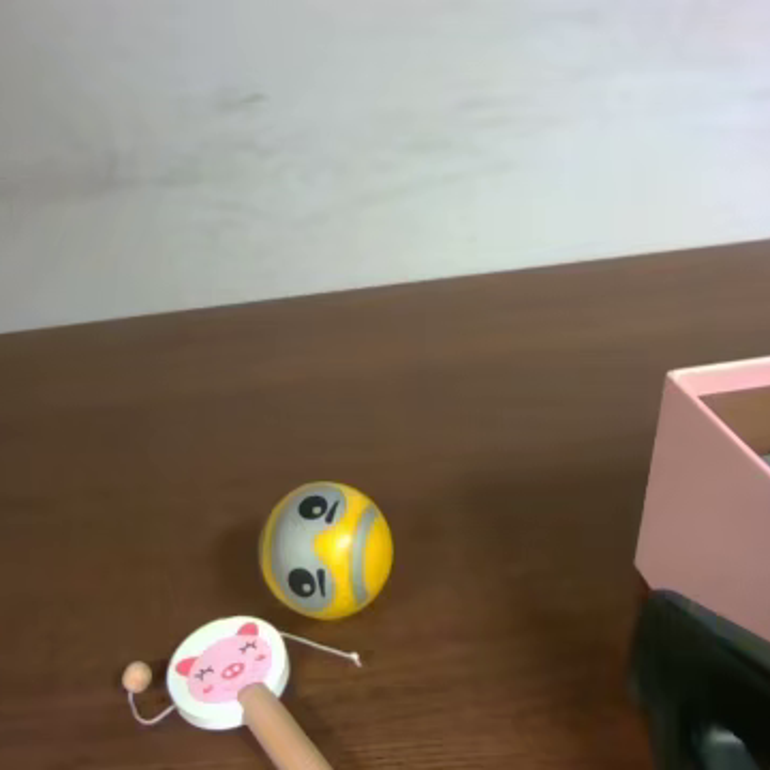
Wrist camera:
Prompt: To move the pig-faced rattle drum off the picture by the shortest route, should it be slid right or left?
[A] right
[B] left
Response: [B]

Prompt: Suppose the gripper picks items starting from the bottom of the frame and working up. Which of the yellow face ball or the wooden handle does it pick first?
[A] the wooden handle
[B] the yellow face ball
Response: [A]

